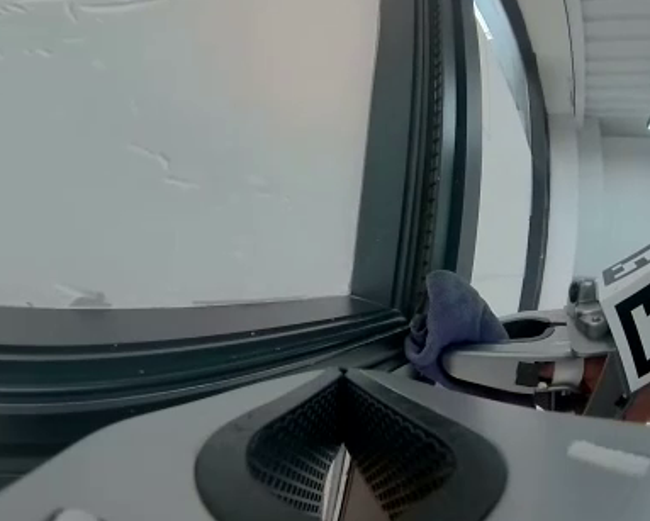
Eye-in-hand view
What distance is pixel (202, 95) from the camera at? (Unit: m)
Answer:
~0.154 m
What's the depth to pixel (316, 182)? (Unit: m)
Answer:
~0.234 m
i need the depth for the cloth
(Unit: m)
Answer:
~0.176 m
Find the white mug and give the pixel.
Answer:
There isn't a white mug in this view.
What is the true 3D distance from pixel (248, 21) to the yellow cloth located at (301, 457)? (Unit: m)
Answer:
This photo doesn't show any yellow cloth.
